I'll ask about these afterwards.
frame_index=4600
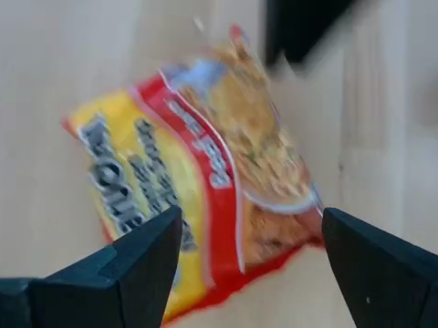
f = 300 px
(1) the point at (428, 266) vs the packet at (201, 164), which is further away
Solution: packet at (201, 164)
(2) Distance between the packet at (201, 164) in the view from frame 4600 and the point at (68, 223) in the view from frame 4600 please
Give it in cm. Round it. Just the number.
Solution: 9
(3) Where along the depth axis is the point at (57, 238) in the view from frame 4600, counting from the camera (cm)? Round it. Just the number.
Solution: 17
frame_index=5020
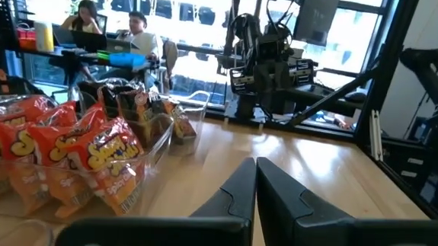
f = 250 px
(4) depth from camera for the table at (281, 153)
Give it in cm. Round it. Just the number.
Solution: 60
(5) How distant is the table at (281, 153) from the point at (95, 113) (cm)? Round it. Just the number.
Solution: 42
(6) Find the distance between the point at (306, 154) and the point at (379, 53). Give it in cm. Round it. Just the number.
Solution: 35
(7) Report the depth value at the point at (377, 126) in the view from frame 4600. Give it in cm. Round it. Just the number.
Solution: 20
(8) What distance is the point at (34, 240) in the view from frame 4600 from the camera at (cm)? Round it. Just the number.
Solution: 17
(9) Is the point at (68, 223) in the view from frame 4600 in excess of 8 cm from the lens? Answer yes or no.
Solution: yes
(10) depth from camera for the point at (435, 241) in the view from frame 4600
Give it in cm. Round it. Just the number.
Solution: 20
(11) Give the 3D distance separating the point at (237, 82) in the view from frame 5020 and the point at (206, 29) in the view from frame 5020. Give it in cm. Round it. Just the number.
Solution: 249
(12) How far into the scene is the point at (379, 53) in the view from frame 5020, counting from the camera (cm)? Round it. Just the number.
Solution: 65
